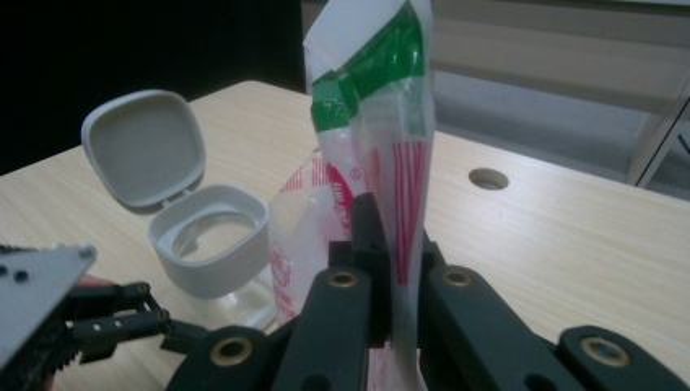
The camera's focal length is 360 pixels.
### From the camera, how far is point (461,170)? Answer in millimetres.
471

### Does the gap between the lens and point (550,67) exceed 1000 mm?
yes

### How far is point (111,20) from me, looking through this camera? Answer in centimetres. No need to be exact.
99

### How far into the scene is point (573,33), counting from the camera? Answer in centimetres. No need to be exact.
132

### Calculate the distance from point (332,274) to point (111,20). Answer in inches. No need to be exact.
49

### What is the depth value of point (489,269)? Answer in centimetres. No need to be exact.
34

